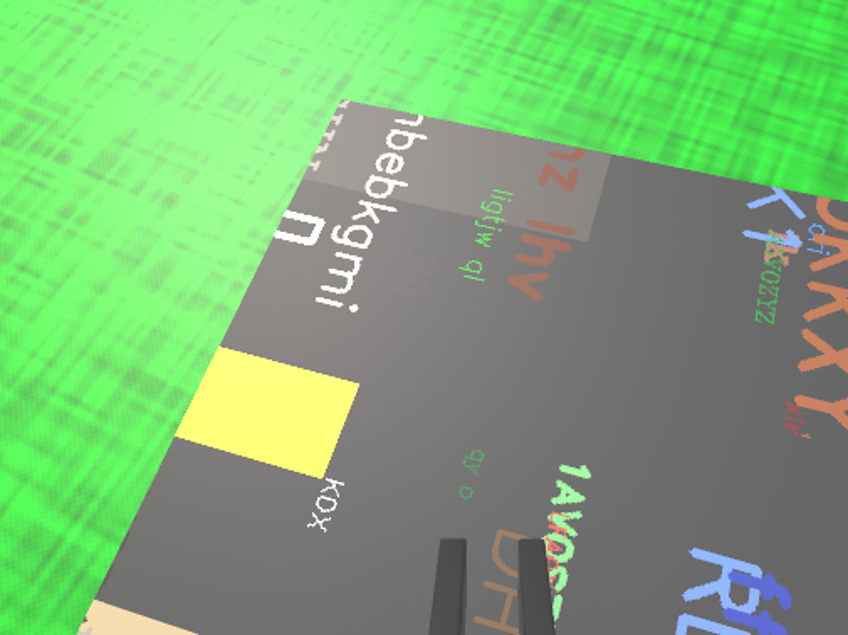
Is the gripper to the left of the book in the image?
Yes
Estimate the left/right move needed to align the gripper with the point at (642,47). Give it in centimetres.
Right by 4.5 centimeters
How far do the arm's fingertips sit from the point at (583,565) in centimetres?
2.7 centimeters
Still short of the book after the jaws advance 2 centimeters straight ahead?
Yes
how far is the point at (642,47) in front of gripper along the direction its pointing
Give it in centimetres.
13.0 centimeters
